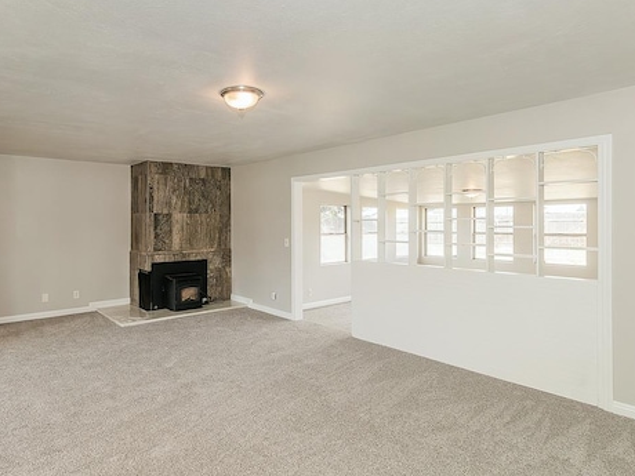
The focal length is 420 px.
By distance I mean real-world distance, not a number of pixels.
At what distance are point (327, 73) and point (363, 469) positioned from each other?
2.58 m

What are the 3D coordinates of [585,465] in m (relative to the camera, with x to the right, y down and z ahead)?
(1.62, 1.39, 2.74)

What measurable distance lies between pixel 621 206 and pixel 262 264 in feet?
16.1

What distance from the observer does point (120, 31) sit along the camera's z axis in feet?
7.17

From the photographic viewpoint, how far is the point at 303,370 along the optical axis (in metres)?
4.28

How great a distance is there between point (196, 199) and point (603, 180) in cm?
574

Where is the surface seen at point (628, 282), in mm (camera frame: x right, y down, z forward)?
(2398, 341, 3508)

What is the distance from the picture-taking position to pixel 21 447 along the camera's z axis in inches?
104

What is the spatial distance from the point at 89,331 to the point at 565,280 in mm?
5604

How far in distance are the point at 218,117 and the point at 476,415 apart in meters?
3.44

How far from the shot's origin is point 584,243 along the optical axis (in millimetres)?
7201

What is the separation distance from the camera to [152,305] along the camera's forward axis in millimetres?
6646

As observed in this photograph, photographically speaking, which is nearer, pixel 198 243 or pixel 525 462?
pixel 525 462

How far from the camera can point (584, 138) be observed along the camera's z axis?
3686 mm

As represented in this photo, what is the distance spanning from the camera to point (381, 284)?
209 inches

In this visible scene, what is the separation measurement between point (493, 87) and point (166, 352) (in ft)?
13.8

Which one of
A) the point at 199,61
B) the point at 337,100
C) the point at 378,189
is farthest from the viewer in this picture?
the point at 378,189

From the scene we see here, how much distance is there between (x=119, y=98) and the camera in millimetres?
3363

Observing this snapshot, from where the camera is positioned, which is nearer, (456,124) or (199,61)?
(199,61)

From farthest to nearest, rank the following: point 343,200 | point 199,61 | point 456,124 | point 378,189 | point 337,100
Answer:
point 343,200, point 378,189, point 456,124, point 337,100, point 199,61

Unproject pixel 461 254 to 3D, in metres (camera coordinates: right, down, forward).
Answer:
(2.89, 0.33, 8.86)

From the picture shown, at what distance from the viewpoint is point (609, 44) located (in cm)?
262

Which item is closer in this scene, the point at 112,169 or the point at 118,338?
the point at 118,338
